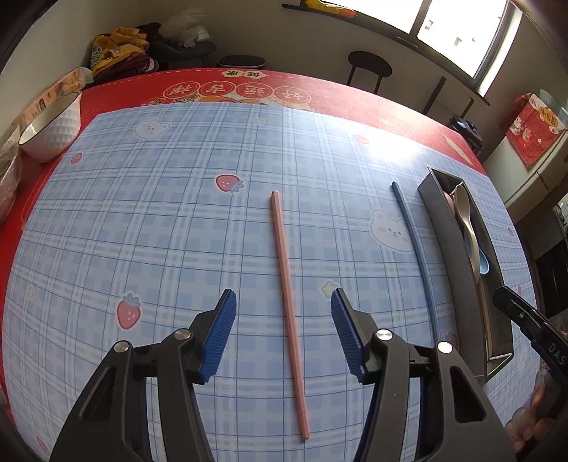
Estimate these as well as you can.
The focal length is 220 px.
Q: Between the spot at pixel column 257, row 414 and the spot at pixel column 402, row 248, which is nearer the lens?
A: spot at pixel column 257, row 414
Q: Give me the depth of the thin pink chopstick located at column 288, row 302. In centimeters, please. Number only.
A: 16.4
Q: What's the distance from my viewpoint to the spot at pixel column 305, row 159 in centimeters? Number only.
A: 25.5
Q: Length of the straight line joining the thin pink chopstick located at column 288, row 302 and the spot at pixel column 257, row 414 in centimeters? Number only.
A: 9.4
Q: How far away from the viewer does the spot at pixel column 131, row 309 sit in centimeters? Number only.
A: 14.1
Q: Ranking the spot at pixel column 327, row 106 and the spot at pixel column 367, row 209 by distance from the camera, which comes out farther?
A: spot at pixel column 327, row 106
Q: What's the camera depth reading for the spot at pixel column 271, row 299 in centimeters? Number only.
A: 16.8
